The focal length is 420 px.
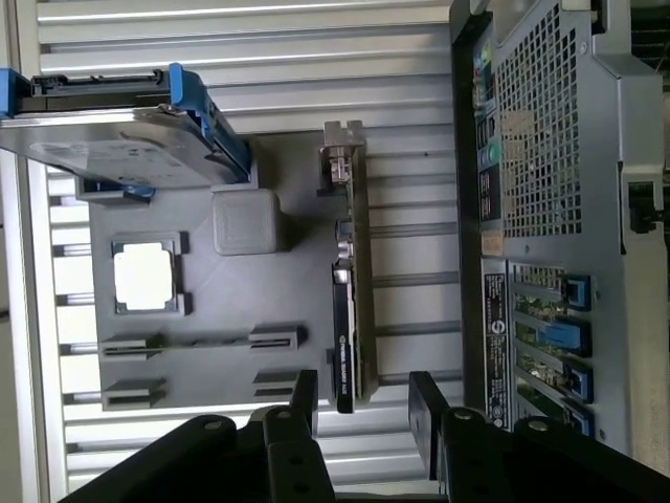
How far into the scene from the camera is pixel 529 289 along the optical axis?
0.909 feet

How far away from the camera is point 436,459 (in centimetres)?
11.8

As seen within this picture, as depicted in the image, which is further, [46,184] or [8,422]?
[8,422]

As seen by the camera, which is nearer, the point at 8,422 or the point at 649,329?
the point at 649,329

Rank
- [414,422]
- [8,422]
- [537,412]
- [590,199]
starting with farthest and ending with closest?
[8,422] > [537,412] > [590,199] > [414,422]

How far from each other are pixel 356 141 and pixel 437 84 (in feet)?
0.536

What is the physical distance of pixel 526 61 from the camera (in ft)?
0.743

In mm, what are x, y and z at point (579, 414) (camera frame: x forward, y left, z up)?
(187, -111, -72)

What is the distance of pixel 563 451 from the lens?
0.098 metres

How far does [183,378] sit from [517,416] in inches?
9.96

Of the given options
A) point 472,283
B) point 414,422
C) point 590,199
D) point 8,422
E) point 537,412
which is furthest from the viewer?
point 8,422

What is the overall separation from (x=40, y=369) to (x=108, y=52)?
25.8cm

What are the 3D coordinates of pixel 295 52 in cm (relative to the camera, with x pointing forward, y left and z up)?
(32.5, 3.1, 16.0)

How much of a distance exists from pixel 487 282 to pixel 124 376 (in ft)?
0.948

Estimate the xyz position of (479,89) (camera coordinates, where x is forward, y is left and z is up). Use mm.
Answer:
(290, -102, 117)

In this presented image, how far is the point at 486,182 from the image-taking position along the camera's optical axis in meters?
0.293

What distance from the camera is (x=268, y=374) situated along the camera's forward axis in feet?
1.046

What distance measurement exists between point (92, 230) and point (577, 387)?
0.336 metres

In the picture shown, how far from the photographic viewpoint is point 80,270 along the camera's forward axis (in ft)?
1.067

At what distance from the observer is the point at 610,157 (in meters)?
0.161

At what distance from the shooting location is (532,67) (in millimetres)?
220

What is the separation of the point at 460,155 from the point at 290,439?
0.853 ft

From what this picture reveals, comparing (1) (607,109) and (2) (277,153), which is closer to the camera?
(1) (607,109)
